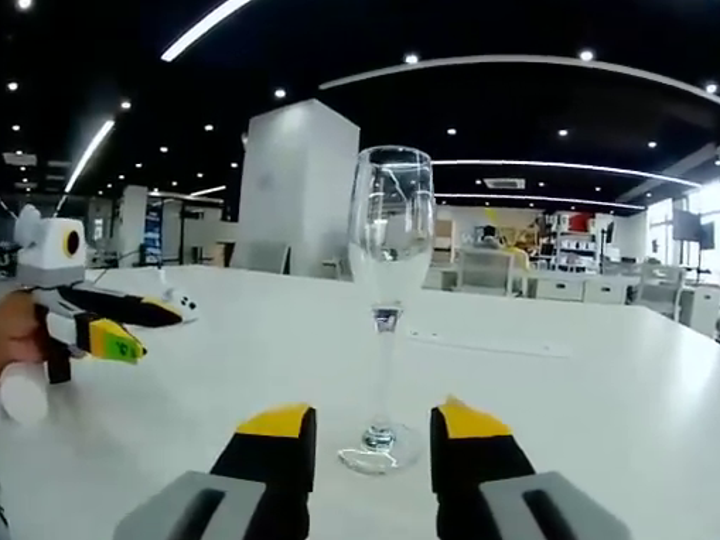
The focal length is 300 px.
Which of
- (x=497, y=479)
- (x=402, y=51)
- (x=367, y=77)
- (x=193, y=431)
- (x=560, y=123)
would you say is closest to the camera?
(x=497, y=479)

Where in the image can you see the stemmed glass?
(388, 286)

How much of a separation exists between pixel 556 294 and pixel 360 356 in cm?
190.5

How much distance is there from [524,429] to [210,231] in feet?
17.866

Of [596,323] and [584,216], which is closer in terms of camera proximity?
[596,323]

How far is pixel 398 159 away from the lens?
16.5 cm

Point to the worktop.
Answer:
[621,385]

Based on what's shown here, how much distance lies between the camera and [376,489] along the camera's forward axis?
0.531 feet

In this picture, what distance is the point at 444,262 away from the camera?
8.899 feet

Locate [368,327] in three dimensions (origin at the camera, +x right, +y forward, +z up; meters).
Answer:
(0.016, 0.572, -0.111)

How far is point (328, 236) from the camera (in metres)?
2.529

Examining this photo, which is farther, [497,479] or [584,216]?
[584,216]

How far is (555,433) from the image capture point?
20.2cm

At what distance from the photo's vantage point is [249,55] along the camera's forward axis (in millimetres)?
2249

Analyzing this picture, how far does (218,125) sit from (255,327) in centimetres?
416.5

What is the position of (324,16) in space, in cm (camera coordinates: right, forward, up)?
(-31.5, 178.5, 207.7)

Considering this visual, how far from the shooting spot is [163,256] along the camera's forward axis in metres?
4.796

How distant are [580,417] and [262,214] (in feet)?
8.816

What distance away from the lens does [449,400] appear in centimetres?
29.0
